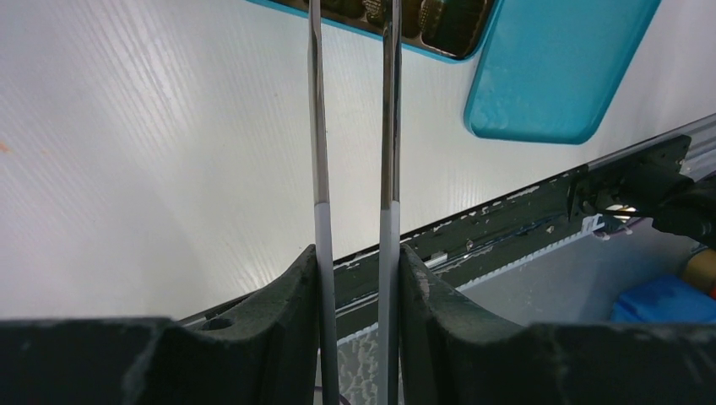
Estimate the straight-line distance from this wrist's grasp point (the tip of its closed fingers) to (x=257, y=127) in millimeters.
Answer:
184

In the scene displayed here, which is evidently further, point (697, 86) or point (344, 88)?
point (697, 86)

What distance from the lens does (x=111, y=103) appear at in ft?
0.816

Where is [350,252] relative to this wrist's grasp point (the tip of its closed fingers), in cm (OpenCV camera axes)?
(-1.2, 3.4, 24.7)

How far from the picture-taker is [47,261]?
0.287m

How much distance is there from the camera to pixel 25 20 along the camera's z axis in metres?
0.214

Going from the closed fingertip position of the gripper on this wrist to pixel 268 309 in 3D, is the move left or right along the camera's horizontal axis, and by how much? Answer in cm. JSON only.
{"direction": "left", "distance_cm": 2.0}

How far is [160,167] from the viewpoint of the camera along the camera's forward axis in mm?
281

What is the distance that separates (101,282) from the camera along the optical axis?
1.023ft

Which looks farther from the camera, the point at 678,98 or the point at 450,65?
the point at 678,98

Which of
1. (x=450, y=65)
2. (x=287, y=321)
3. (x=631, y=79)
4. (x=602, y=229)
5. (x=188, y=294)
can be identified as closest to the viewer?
(x=287, y=321)

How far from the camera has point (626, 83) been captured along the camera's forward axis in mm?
414

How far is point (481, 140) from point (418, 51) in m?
0.162

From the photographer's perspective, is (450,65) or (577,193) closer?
(450,65)

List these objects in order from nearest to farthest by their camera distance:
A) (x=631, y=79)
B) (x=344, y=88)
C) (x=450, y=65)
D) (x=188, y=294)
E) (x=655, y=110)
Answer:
(x=344, y=88)
(x=450, y=65)
(x=188, y=294)
(x=631, y=79)
(x=655, y=110)

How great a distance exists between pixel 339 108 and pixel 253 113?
0.232 ft

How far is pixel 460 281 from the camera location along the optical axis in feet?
1.582

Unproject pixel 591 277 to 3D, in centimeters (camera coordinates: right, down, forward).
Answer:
(38.4, 12.4, 61.1)

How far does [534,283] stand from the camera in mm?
555

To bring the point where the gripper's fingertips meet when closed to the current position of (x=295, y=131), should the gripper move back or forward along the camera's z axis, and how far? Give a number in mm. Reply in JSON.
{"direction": "forward", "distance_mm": 156}

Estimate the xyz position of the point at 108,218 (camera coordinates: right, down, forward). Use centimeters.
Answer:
(-20.3, 1.2, 28.7)

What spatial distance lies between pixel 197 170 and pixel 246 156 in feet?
0.131

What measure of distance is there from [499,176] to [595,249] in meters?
0.280

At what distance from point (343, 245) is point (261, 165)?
12.7cm

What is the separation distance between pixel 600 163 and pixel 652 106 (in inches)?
3.49

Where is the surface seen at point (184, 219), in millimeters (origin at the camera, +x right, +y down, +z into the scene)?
(-153, 14, 310)

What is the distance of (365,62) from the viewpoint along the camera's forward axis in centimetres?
29.7
